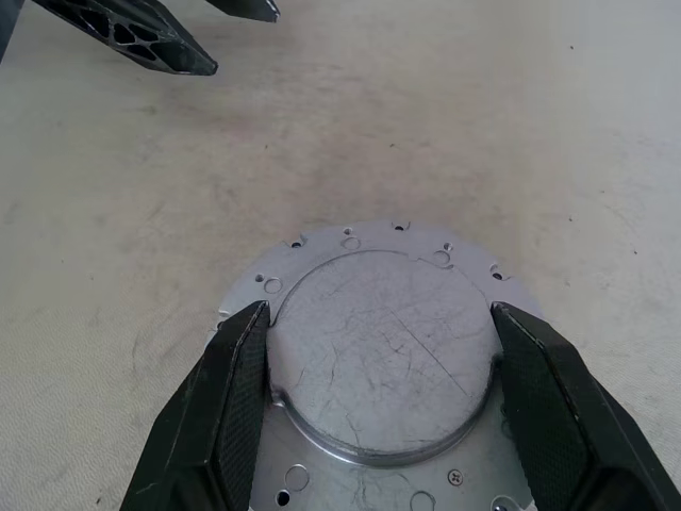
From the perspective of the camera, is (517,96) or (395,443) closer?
(395,443)

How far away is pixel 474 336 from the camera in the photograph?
98 millimetres

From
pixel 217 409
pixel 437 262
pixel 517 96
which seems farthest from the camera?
pixel 517 96

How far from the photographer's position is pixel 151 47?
0.15 metres

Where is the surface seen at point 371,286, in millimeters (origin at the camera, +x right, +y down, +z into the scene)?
(9, 8, 106)

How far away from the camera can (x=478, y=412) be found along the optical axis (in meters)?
0.09

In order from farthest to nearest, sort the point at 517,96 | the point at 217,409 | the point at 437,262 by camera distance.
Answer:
the point at 517,96 → the point at 437,262 → the point at 217,409

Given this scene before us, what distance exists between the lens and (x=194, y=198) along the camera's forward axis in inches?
6.74

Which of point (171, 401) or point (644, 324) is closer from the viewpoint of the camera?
point (171, 401)

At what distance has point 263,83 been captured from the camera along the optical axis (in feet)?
0.68

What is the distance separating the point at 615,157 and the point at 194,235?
0.17m

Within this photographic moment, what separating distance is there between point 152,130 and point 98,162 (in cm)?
2.8

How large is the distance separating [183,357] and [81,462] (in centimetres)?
3.9

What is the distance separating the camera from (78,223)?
0.17m

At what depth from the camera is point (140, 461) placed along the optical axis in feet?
0.20

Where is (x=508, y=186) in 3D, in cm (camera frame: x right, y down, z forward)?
(6.9, -2.7, 16.7)

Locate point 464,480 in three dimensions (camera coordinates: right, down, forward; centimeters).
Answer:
(2.6, 4.5, 8.3)

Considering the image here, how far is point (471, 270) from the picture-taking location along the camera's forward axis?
111 millimetres

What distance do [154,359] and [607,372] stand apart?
14.1cm

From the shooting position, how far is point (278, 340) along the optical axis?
0.10 m

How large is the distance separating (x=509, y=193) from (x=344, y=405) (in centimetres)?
11.6

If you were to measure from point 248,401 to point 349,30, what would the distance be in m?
0.21
